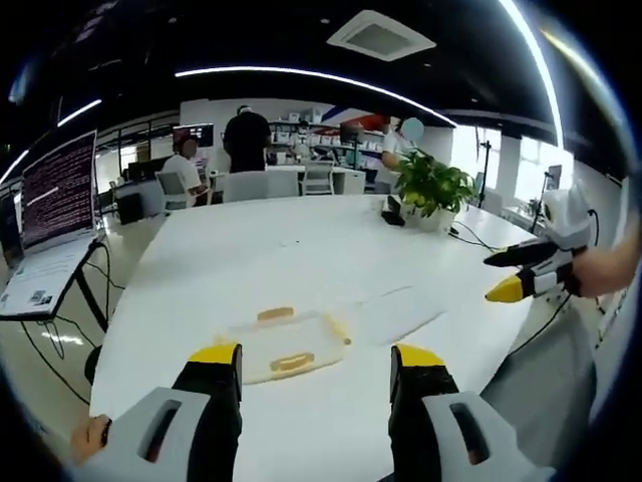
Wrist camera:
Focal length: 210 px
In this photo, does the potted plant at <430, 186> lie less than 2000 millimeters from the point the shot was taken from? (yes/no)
Yes.

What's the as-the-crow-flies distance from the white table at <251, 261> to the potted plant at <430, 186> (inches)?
It's about 27.5 inches.

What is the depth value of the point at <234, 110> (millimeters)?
The point at <234, 110> sits about 4383 millimeters away.

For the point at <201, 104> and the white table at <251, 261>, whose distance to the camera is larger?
The point at <201, 104> is deeper.

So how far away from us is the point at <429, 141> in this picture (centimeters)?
Roughly 561.8 centimeters from the viewpoint.

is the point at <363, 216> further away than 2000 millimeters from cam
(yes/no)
No.

